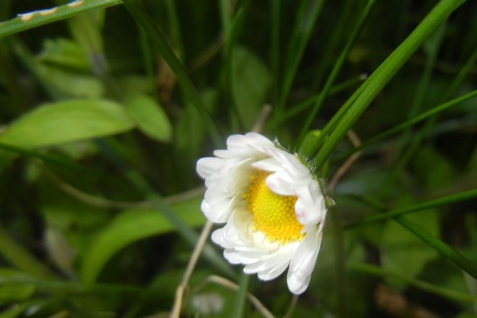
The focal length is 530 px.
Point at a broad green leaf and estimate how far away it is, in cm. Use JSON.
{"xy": [133, 232], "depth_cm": 7.2}
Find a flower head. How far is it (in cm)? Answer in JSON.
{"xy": [264, 209], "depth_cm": 5.7}
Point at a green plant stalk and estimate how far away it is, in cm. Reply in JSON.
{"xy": [473, 95], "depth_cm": 5.3}
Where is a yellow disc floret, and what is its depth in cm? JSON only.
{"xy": [272, 210], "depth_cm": 5.7}
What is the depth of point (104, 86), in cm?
8.1
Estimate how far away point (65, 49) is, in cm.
7.4
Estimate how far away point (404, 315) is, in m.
0.094
